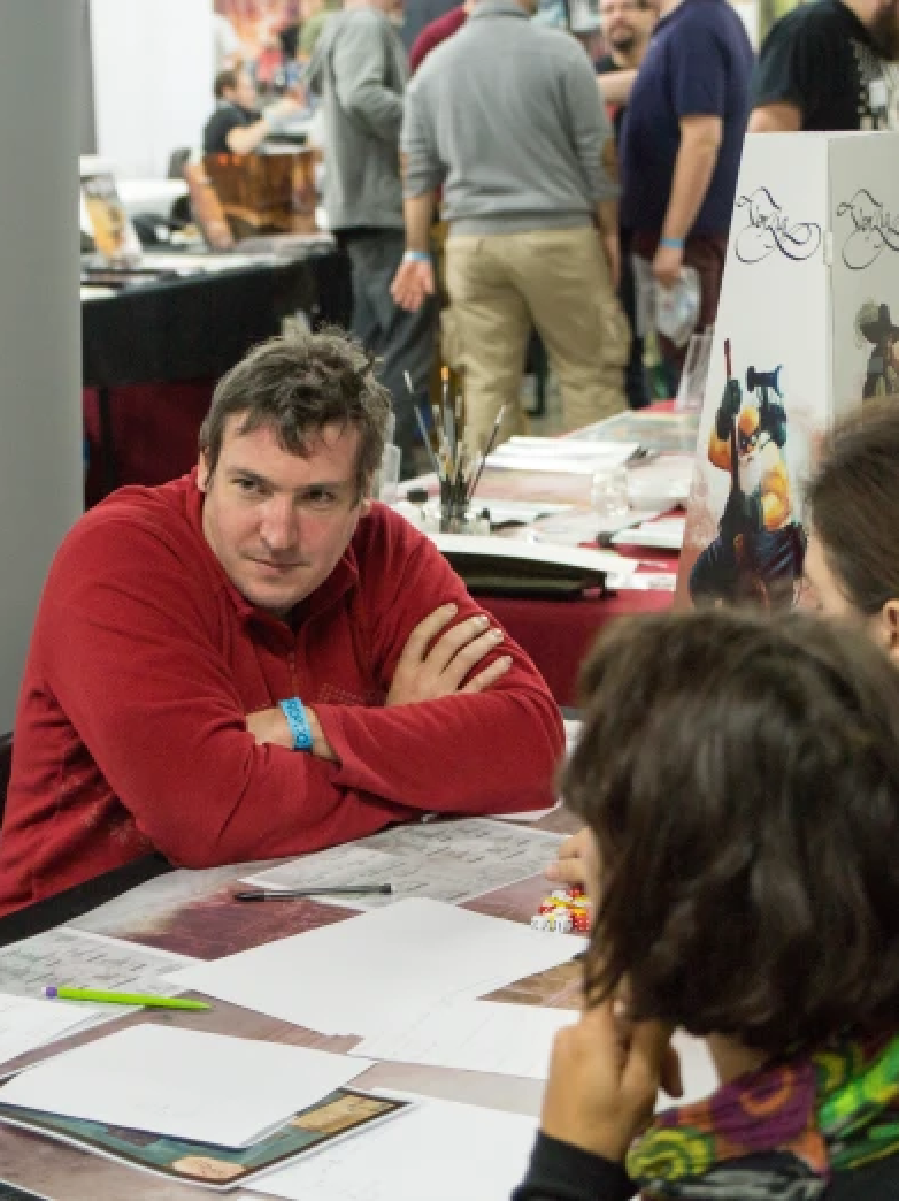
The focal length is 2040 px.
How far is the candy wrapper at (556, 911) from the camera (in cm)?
193.0
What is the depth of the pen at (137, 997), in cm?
172.2
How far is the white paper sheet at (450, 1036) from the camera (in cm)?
166.0
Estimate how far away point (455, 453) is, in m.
3.449
